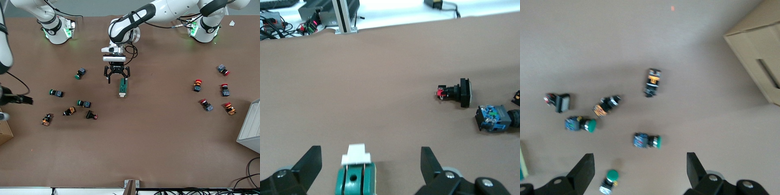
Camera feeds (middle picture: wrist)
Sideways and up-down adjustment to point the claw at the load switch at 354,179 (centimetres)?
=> Left 2.2 cm / down 4.7 cm.
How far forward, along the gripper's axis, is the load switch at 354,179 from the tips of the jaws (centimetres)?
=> About 3.5 cm.
